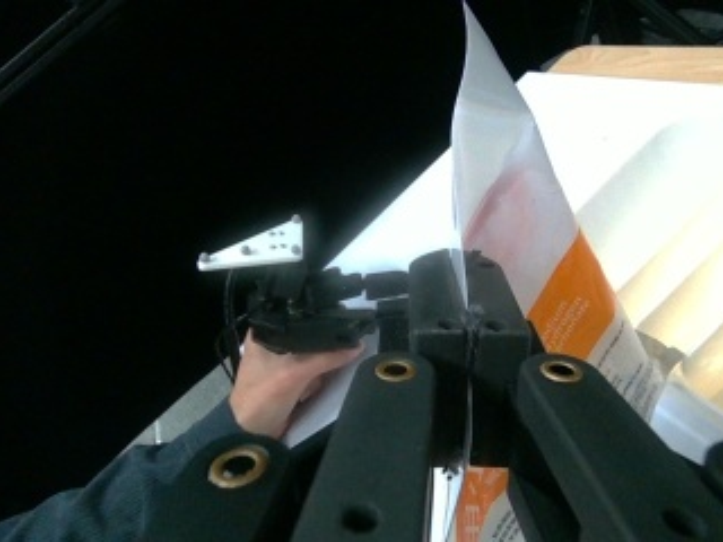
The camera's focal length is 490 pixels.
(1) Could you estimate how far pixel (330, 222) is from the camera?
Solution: ~124.6 centimeters
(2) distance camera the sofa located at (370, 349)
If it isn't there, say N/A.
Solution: N/A
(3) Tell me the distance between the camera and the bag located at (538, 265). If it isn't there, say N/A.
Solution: ~13.5 centimeters
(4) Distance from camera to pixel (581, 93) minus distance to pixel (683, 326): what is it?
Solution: ~26.4 centimeters
